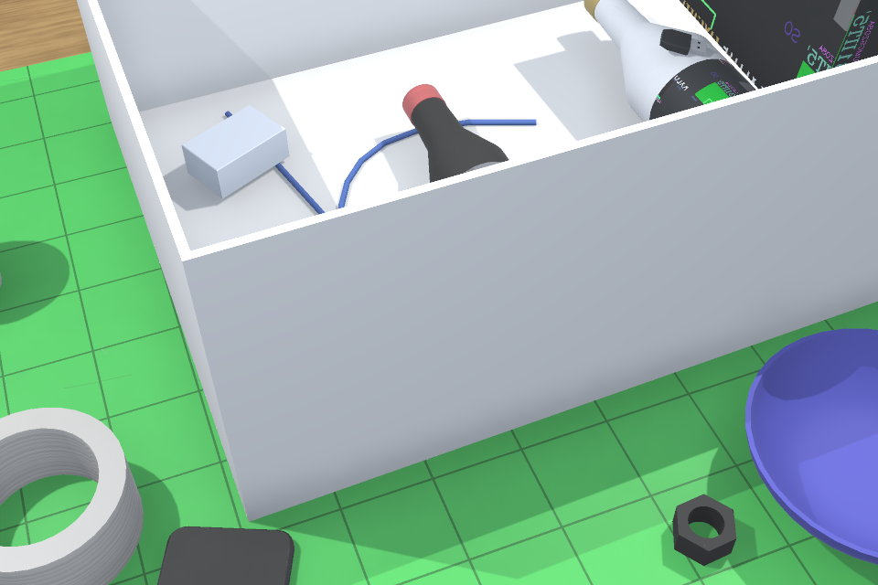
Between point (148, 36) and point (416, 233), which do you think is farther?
point (148, 36)

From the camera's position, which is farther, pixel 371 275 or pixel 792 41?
pixel 792 41

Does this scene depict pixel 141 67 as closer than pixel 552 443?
No

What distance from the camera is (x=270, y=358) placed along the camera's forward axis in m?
0.565

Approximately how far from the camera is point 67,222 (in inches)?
32.62

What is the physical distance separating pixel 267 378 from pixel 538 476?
192 mm

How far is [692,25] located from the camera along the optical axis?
3.226ft

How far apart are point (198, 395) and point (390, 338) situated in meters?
0.187

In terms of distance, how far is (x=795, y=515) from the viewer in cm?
61.4

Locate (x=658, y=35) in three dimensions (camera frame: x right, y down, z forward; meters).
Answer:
(0.166, -0.194, 0.855)

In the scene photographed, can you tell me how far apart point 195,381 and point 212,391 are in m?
0.137

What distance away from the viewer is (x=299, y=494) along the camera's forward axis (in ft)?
2.168

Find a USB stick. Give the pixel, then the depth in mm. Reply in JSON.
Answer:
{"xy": [681, 43], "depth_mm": 823}

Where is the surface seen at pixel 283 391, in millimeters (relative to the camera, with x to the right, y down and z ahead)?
(-81, 52, 588)

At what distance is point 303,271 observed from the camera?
1.740ft

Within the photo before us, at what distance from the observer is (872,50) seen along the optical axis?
0.739 metres

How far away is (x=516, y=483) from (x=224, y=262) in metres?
0.255

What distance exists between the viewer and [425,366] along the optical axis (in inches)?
24.44
